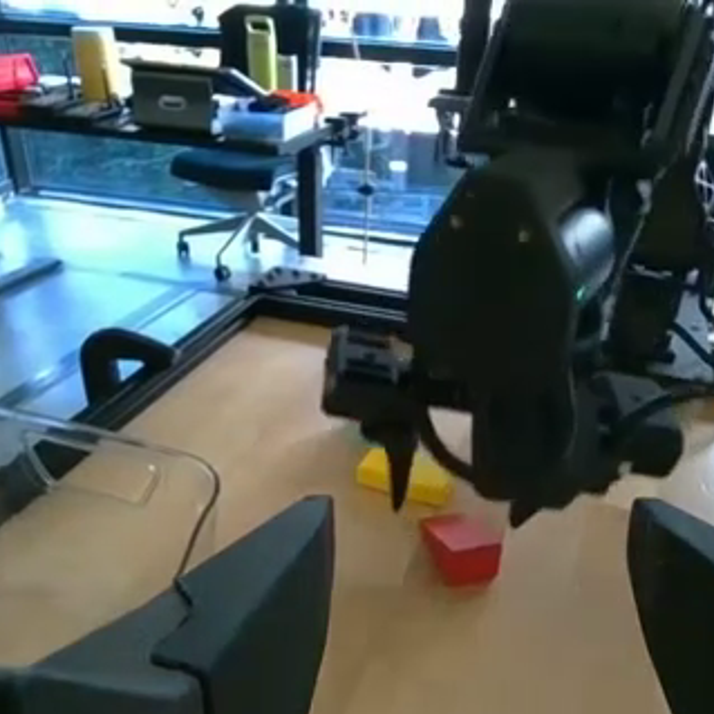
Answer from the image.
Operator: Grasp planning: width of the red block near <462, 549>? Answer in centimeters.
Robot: 4.2 cm.
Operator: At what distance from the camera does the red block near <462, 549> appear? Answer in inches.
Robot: 16.4 in.
